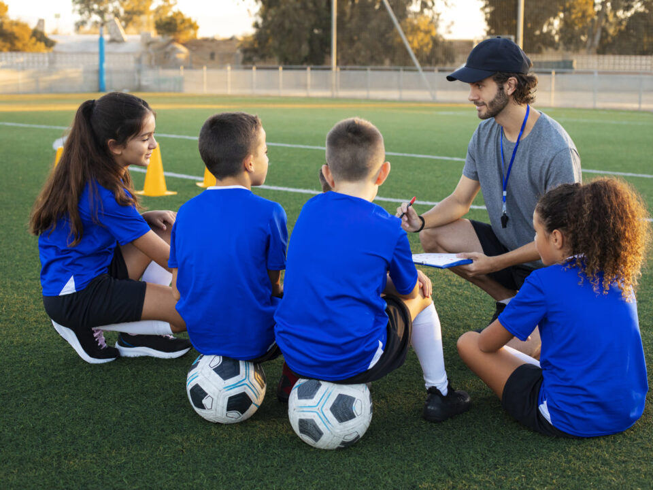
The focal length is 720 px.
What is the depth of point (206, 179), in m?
7.855
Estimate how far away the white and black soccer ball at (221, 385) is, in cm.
291.4
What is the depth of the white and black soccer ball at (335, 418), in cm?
271.3
